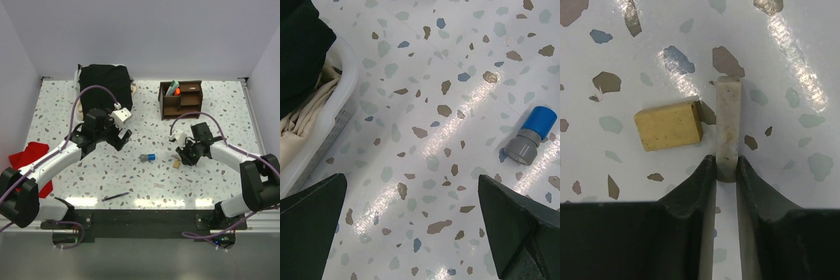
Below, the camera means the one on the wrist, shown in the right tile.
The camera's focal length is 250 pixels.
Q: Confirm or deny: the pale grey-white rectangular stick near <729, 118> is wider than 3 cm. Write 1 for yes and 0 for no.
A: 0
Q: Distance of the tan block eraser near <667, 125> from the lens? (Unit: cm) Reply in plain English.
A: Approximately 13.3 cm.
Q: Could you tell me how far apart the tan block eraser near <667, 125> and the pale grey-white rectangular stick near <729, 118> really are? (Unit: cm) Reply in plain English.
A: I'd say 3.4 cm.
